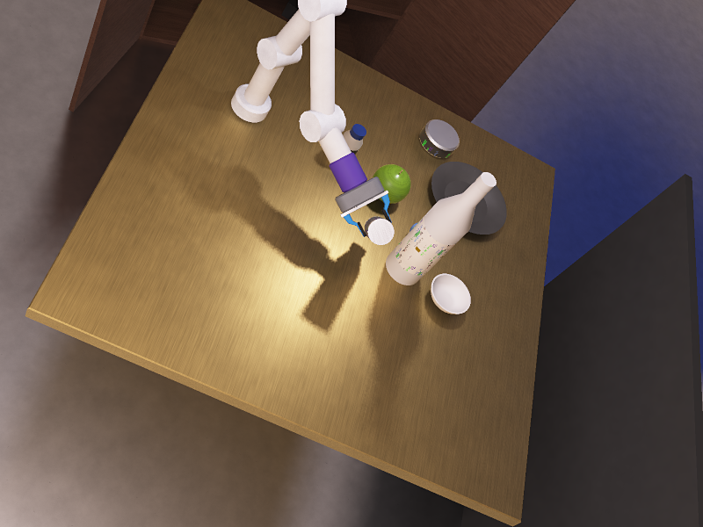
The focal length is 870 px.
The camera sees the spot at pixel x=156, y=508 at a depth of 6 feet.
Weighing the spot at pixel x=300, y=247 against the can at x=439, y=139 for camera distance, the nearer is the spot at pixel x=300, y=247.
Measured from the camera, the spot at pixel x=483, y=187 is 5 feet away.
